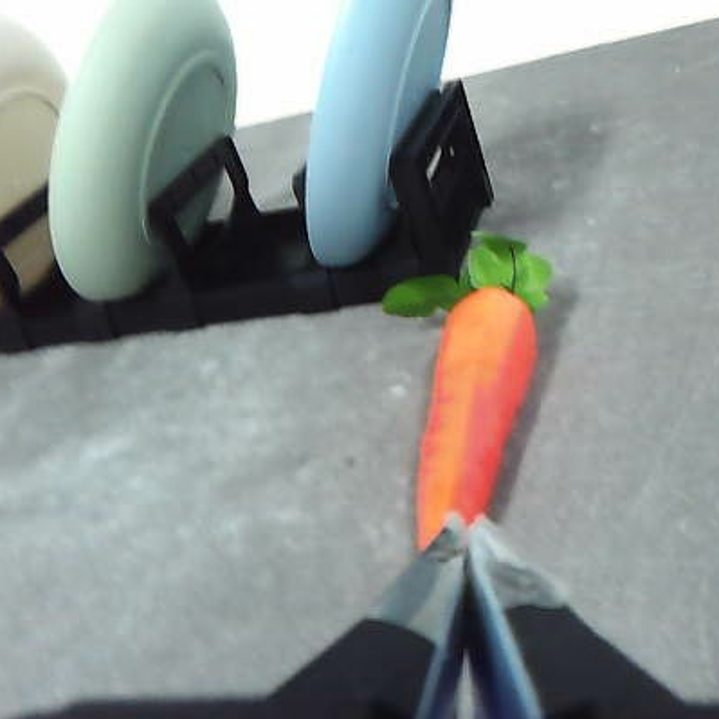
The plate near x=152, y=96 would end up on which side, right or left, if the picture were turned through 180°?
[A] left
[B] right
-> B
If this photo were printed as a transparency, would the carrot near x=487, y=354 appear on the left or right when viewed face-down?
[A] left
[B] right
-> A
